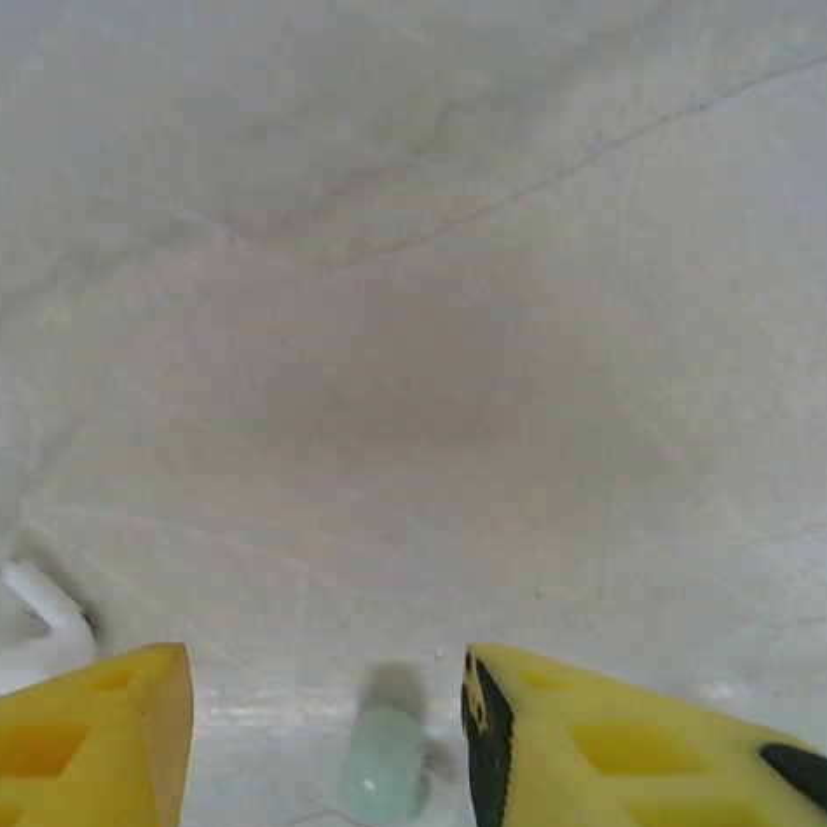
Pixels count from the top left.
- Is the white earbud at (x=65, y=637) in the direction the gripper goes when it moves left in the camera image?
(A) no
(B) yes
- B
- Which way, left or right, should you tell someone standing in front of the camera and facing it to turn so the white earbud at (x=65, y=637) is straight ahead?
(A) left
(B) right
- B
